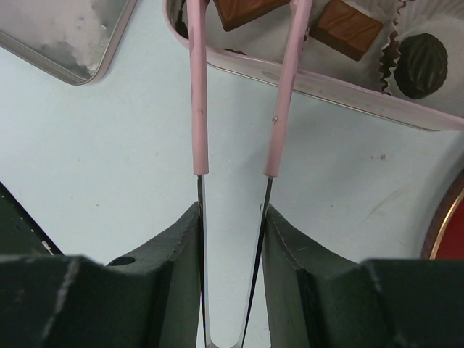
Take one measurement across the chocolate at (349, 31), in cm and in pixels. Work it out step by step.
Real size ~ 3.3 cm
Endpoints: (320, 15), (371, 44)
Apparent size = sqrt((371 - 320)**2 + (44 - 15)**2) = 59 px
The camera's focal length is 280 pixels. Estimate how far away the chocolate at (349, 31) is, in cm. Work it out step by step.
Depth = focal length * real size / apparent size = 280 * 3.3 / 59 = 15.7 cm
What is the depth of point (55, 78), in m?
0.213
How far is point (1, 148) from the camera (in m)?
0.231
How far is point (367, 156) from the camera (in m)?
0.188
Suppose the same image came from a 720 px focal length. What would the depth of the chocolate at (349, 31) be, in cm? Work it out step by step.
Depth = focal length * real size / apparent size = 720 * 3.3 / 59 = 40.3 cm
